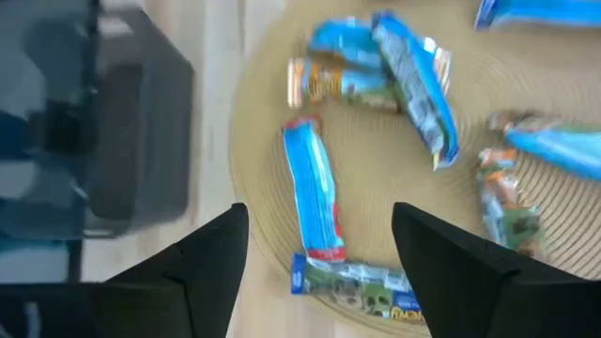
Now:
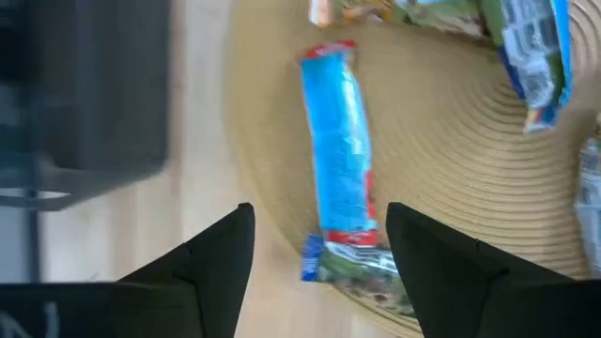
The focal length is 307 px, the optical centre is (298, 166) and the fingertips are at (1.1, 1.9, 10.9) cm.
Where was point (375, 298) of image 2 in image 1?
[347, 300]
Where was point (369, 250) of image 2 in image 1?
[340, 264]
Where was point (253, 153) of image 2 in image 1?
[253, 201]
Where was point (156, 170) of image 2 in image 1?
[178, 216]
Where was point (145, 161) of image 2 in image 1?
[169, 207]
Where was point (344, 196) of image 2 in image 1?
[318, 222]
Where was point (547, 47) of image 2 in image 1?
[433, 112]
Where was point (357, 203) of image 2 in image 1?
[328, 227]
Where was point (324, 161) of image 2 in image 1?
[303, 197]
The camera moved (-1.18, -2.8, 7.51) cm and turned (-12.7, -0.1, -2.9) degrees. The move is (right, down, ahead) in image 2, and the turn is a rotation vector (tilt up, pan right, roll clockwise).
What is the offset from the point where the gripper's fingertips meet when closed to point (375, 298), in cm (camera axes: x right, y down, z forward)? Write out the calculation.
In image 1: (347, 300)
Lens distortion: small
With the camera's turn undone = (347, 300) rotated by (12.7, 0.1, 2.9) degrees = (339, 227)
Disparity in y = 227 - 298 = -71 px
Pixels from centre = 227 - 166 = 61 px
Depth = (focal length * move down - pixels from centre * move ahead) / disparity = (307 * (-2.8) - 61 * 7.51) / (-71) = (-859.6 - 458.11) / (-71) = -1317.71 / (-71) = 18.6 cm
Right of the camera = (x - centre x) * depth / focal length = (375 - 298) * 18.6 / 307 = 4.7 cm
Down from the camera = (y - centre y) * depth / focal length = (298 - 166) * 18.6 / 307 = 8.0 cm
From the fingertips = (right, down, depth) - fingertips = (4.7, 8.0, 18.6) - (1.1, 1.9, 10.9) = (3.6, 6.1, 7.7) cm
Would closing now pinch that exact spot? no
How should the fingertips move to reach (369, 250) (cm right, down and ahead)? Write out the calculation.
In image 1: (340, 264)
Lens distortion: small
With the camera's turn undone = (340, 264) rotated by (12.7, 0.1, 2.9) degrees = (336, 195)
Disparity in y = 195 - 250 = -55 px
Pixels from centre = 195 - 166 = 29 px
Depth = (focal length * move down - pixels from centre * move ahead) / disparity = (307 * (-2.8) - 29 * 7.51) / (-55) = (-859.6 - 217.79) / (-55) = -1077.39 / (-55) = 19.6 cm
Right of the camera = (x - centre x) * depth / focal length = (369 - 298) * 19.6 / 307 = 4.5 cm
Down from the camera = (y - centre y) * depth / focal length = (250 - 166) * 19.6 / 307 = 5.4 cm
From the fingertips = (right, down, depth) - fingertips = (4.5, 5.4, 19.6) - (1.1, 1.9, 10.9) = (3.4, 3.5, 8.7) cm
Would closing now pinch that exact spot? no
